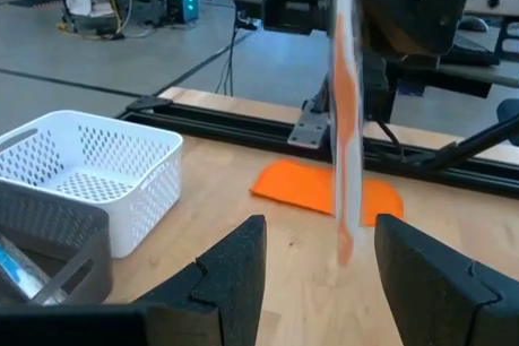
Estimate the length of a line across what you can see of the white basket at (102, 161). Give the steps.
Physical size ≈ 20.2 cm
Edge pixels: (24, 125), (168, 208)
Size in the image = √((168 - 24)² + (208 - 125)²) = 166 px
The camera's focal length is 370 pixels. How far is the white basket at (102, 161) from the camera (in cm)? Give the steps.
Depth = focal length × physical size / size in the image = 370 × 20.2 / 166 = 45.0 cm
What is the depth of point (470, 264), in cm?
7.2
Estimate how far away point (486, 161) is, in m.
0.57
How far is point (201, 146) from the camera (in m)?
0.59
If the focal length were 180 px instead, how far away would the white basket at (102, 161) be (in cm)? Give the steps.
Depth = focal length × physical size / size in the image = 180 × 20.2 / 166 = 21.9 cm
